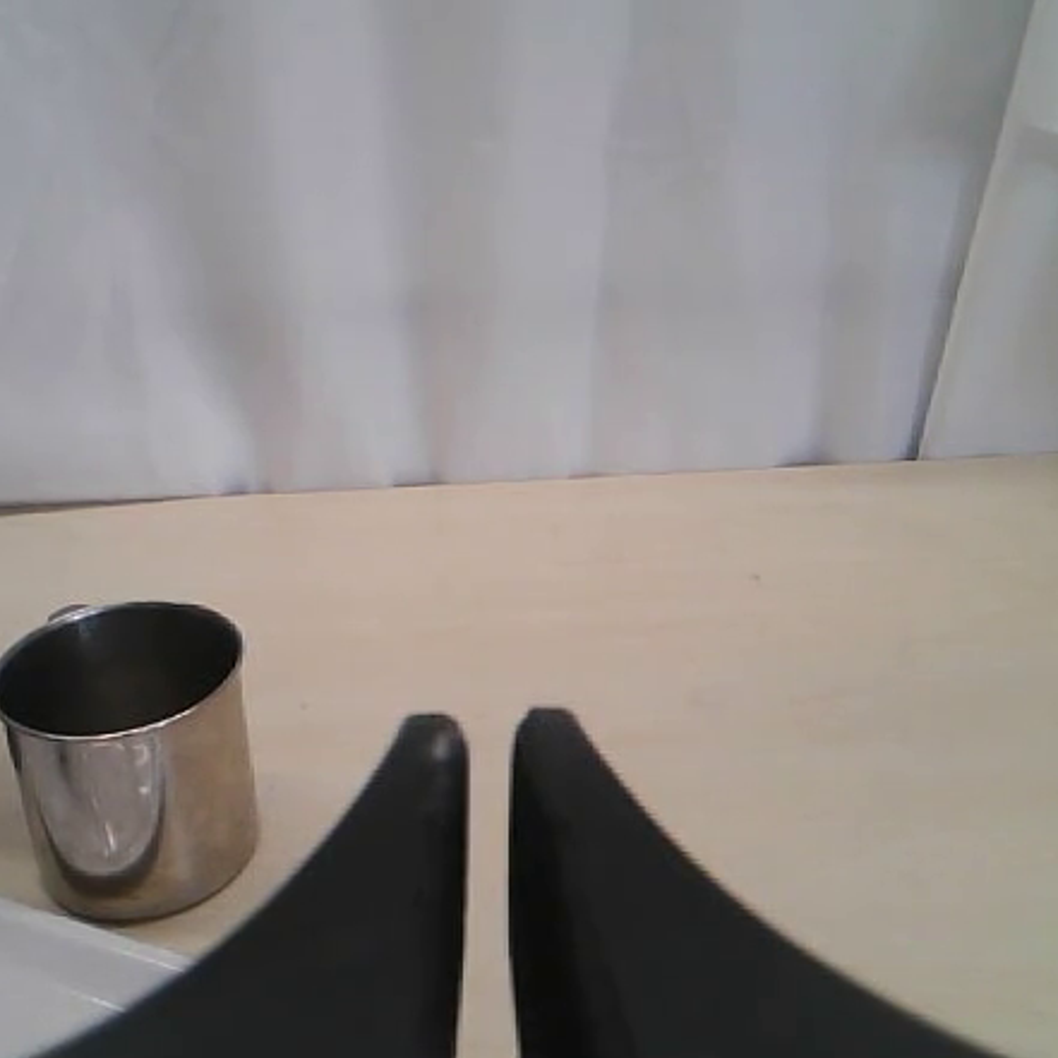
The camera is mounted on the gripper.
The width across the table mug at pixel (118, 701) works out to 7 cm.
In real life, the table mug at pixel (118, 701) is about 11 cm long.
